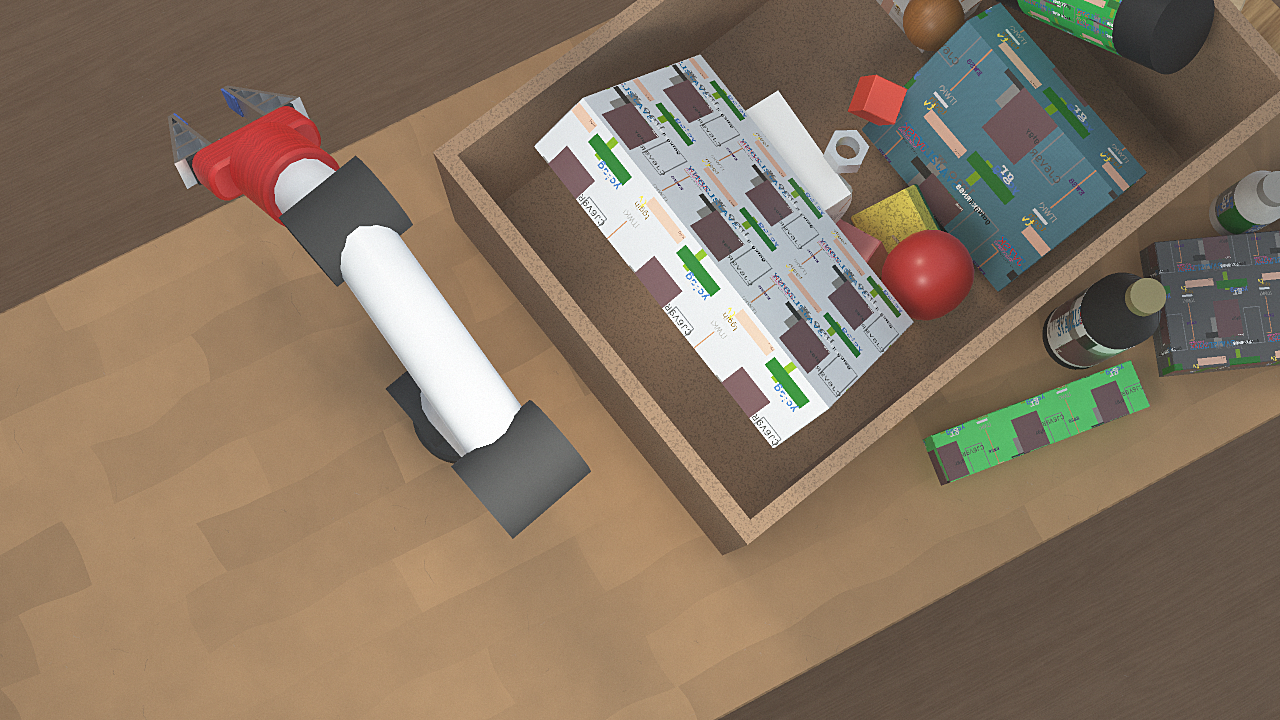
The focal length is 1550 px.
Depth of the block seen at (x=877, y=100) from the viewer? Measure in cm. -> About 140 cm
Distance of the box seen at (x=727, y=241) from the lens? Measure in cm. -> About 117 cm
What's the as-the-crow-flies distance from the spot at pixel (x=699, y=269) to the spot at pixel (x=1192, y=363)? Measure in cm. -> About 55 cm
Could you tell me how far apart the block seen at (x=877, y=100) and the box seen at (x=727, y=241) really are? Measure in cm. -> About 31 cm
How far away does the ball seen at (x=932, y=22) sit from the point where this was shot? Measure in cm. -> About 142 cm
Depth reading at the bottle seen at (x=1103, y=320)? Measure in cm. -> About 132 cm
